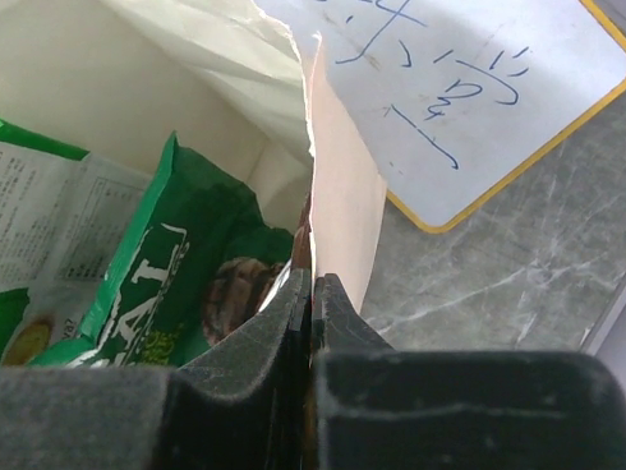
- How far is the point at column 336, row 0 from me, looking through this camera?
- About 380 millimeters
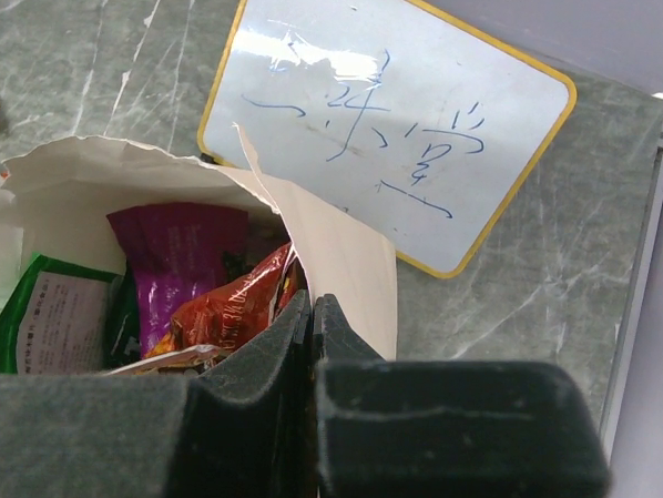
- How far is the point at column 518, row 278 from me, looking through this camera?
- About 465 millimeters
